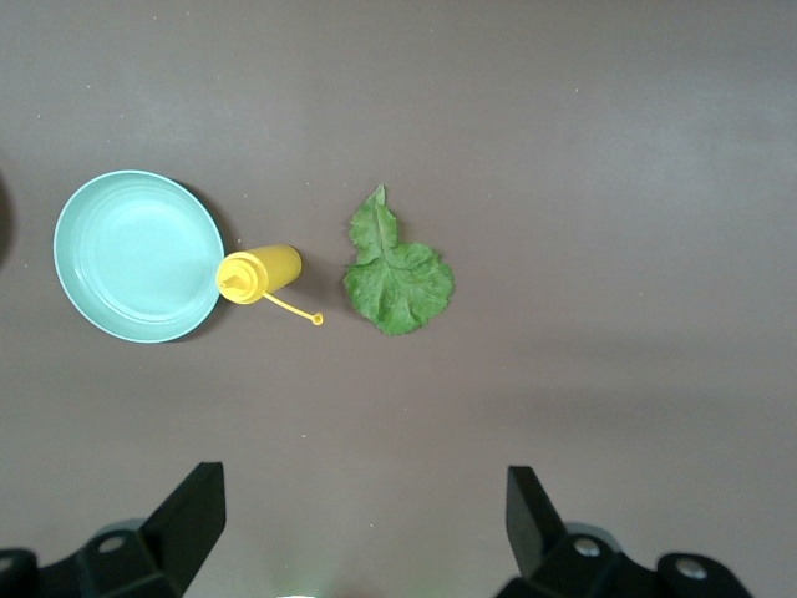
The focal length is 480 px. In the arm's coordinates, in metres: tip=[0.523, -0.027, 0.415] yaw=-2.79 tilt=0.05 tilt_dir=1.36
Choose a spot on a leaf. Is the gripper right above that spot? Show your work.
Leaf: pixel (400, 285)
Spot straight below the gripper: (398, 295)
Offset right in the picture ≈ 0.001 m
Offset up in the picture ≈ 0.012 m
Picture right, in the arm's axes = (cos(yaw), sin(yaw)) = (cos(-2.79), sin(-2.79)) = (-0.939, -0.344)
Picture up, in the arm's axes = (-sin(yaw), cos(yaw)) = (0.344, -0.939)
Move = offset right × picture right + offset up × picture up = 0.001 × (-0.939, -0.344) + 0.012 × (0.344, -0.939) = (0.003, -0.012) m
New position = tip + move = (0.523, -0.027) + (0.003, -0.012) = (0.526, -0.039) m
Distance to move = √(0.003² + (-0.012)²) = 0.012 m
Lined up (within 0.02 m)? 0.012 < 0.02, so yes
